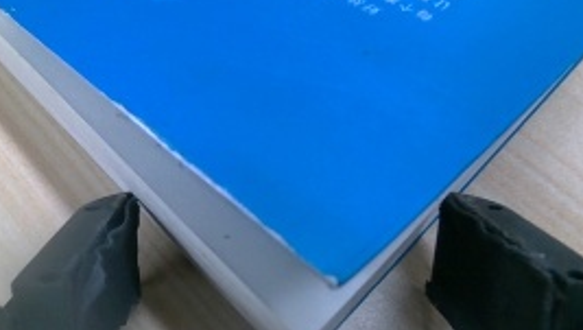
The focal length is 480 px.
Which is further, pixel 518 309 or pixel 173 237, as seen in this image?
pixel 173 237

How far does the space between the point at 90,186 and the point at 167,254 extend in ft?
0.087

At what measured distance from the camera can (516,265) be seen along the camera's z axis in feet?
0.236

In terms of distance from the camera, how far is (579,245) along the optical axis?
0.391 feet

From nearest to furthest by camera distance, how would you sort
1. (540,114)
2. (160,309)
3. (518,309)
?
1. (518,309)
2. (160,309)
3. (540,114)

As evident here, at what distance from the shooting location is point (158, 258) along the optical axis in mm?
107

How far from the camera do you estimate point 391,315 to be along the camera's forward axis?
4.21 inches

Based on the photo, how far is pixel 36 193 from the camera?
4.36 inches

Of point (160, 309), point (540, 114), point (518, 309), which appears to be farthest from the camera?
point (540, 114)

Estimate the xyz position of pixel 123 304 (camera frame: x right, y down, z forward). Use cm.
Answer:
(-3.1, 2.6, 8.4)

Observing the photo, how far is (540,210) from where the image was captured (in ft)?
0.401

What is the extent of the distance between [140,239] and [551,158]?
10.6 centimetres

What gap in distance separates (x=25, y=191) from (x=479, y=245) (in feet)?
0.332

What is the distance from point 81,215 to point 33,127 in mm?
54

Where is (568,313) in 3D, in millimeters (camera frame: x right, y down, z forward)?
(36, 20, 65)

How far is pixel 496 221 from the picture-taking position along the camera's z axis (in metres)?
0.080

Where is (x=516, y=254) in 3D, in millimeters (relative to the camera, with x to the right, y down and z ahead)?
(33, 13, 72)

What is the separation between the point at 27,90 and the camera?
0.123 m

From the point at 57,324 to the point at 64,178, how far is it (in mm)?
61

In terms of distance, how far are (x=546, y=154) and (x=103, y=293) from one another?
4.48 inches

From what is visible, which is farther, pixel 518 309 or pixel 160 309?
pixel 160 309

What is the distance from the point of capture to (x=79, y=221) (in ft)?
0.250
